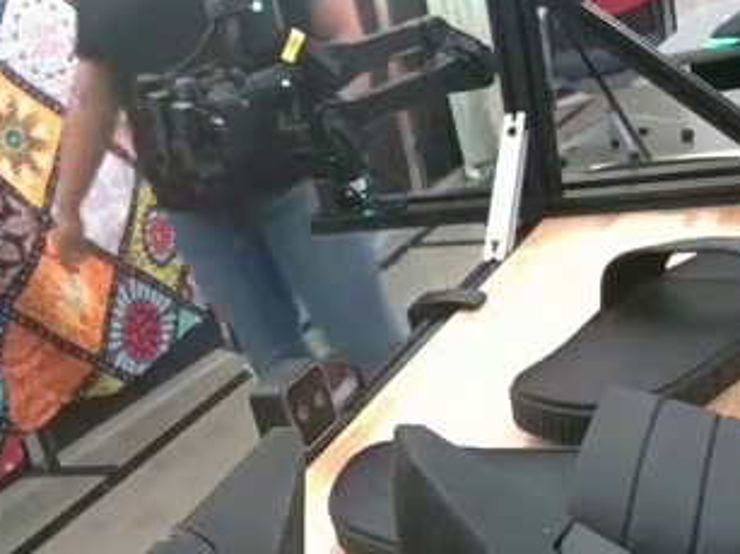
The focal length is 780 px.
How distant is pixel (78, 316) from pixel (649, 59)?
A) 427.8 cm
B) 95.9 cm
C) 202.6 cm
C) 202.6 cm
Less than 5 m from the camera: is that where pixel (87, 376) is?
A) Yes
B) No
A) Yes
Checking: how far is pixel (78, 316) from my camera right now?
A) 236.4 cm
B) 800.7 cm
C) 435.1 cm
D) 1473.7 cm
A) 236.4 cm
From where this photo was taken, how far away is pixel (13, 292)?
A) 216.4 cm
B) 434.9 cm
A) 216.4 cm
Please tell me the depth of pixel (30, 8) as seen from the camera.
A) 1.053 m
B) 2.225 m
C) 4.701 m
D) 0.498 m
B) 2.225 m
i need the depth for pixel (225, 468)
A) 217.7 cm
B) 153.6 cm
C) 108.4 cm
A) 217.7 cm
